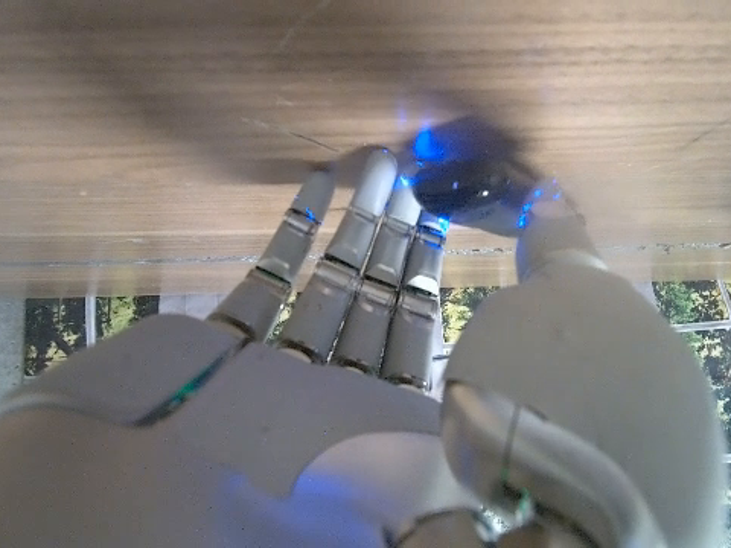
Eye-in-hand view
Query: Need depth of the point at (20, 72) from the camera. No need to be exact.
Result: about 11cm
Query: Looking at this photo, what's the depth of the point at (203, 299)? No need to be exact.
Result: about 60cm
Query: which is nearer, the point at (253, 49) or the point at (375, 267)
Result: the point at (253, 49)
